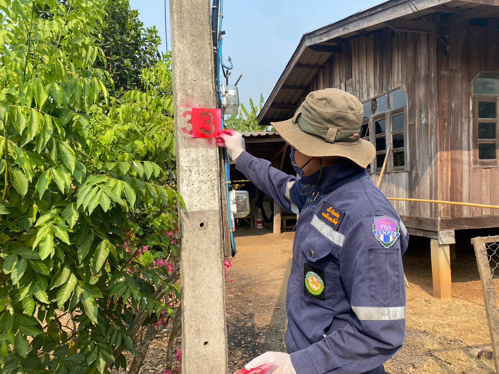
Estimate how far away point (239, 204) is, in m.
2.330
